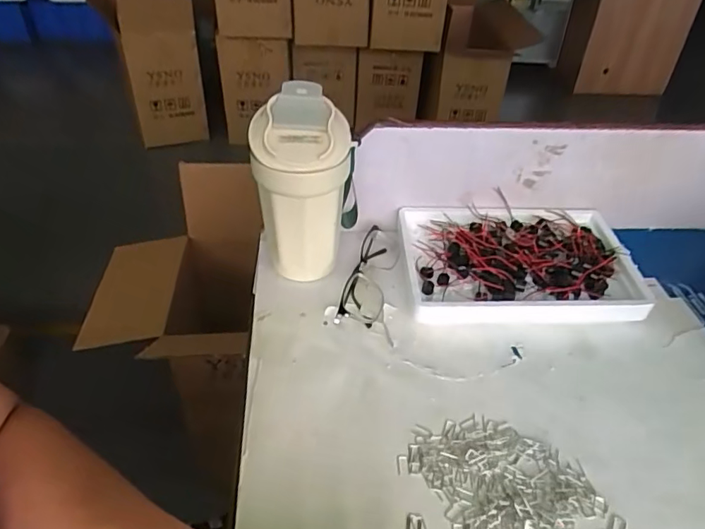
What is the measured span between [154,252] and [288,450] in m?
0.75

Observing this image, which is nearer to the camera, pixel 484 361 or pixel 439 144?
pixel 484 361

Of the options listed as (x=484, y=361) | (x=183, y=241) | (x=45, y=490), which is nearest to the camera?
(x=45, y=490)

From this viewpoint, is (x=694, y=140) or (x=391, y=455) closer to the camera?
(x=391, y=455)

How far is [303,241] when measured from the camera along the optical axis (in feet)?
1.68

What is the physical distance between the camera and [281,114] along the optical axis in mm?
462

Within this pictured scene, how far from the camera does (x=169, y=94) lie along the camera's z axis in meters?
2.15

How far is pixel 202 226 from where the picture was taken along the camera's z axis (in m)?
1.08

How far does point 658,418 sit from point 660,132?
31.3 cm

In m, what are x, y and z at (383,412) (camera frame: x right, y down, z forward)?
(0.025, 0.120, 0.421)

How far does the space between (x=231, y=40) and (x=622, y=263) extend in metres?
1.92

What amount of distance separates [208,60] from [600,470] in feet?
8.30

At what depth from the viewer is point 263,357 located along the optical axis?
1.516 ft

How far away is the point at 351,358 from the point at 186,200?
72.1 cm

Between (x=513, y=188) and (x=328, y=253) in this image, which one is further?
(x=513, y=188)

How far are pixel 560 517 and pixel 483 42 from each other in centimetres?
221.6

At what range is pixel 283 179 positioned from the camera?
453 millimetres

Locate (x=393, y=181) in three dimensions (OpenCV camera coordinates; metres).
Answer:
(0.046, -0.092, 0.582)

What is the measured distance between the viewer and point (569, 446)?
0.40 meters

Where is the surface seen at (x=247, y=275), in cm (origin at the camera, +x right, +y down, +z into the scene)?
(-22.5, 2.3, 112.8)

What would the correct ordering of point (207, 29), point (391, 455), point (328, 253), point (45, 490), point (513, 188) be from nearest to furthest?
point (45, 490), point (391, 455), point (328, 253), point (513, 188), point (207, 29)

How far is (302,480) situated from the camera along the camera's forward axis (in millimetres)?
374

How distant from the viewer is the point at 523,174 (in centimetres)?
58.4
